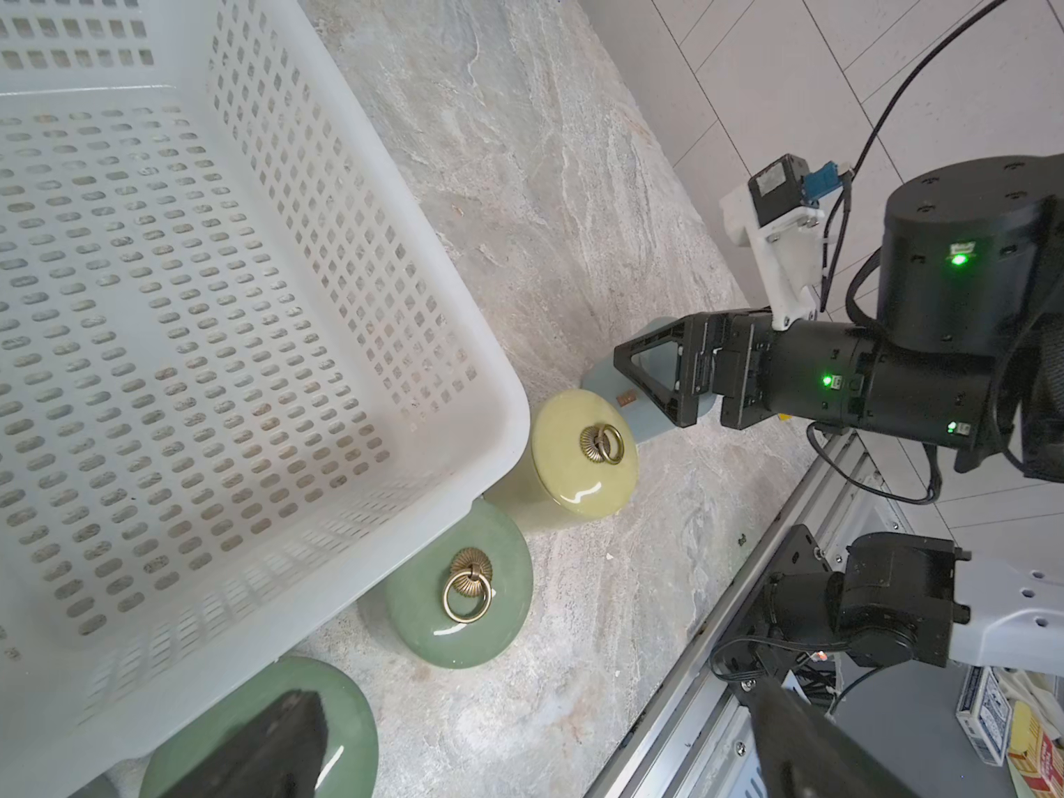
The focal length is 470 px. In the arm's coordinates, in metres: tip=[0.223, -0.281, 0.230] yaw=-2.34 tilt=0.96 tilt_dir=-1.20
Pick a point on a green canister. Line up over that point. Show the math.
Green canister: pixel (348, 740)
Going straight down, the gripper lands at: (352, 655)
Offset right in the picture ≈ -0.013 m
Offset up in the picture ≈ -0.025 m
Picture right, in the arm's axes = (cos(yaw), sin(yaw)) = (cos(-2.34), sin(-2.34)) = (-0.696, -0.718)
Picture up, in the arm's axes = (-sin(yaw), cos(yaw)) = (0.718, -0.696)
Move = offset right * picture right + offset up * picture up = -0.013 * (-0.696, -0.718) + (-0.025) * (0.718, -0.696) = (-0.009, 0.027) m
New position = tip + move = (0.223, -0.281) + (-0.009, 0.027) = (0.214, -0.254) m
Distance to move = sqrt((-0.009)^2 + 0.027^2) = 0.028 m
Lined up to begin with (within 0.02 m)? 0.028 >= 0.02, so no
